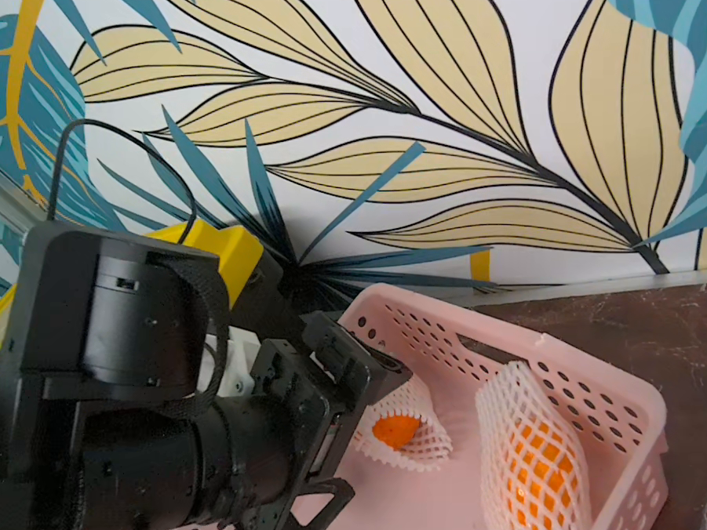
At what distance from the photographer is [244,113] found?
0.47 m

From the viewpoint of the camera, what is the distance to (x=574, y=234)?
42.0 centimetres

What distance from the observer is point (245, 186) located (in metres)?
0.54

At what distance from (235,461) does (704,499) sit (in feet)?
0.85

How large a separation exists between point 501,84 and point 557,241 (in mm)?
136

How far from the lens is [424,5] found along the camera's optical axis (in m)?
0.35

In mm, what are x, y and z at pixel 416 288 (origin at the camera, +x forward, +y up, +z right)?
(541, -23, 67)

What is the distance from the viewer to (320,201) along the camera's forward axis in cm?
50.9

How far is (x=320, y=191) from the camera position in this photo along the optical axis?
0.50 m

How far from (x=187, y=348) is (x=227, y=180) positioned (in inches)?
13.18

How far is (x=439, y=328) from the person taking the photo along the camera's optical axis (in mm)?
386

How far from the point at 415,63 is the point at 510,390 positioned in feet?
0.72

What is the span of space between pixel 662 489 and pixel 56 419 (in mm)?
296

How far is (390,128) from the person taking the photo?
16.67 inches

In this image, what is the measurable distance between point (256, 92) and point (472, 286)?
24.9 centimetres

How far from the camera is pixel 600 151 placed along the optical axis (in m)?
0.36

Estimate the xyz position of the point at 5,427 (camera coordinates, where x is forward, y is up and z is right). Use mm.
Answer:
(201, -55, -123)

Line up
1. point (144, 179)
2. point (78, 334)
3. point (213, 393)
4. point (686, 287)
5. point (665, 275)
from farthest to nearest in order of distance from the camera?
point (144, 179) > point (665, 275) > point (686, 287) > point (213, 393) > point (78, 334)

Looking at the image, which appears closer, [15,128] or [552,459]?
[552,459]

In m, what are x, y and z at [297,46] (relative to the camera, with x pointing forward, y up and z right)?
(0.408, 0.147, -0.038)

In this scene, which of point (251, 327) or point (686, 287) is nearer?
point (686, 287)

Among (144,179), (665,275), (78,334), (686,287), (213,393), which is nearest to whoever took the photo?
(78,334)

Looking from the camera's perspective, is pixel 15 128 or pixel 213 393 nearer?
pixel 213 393
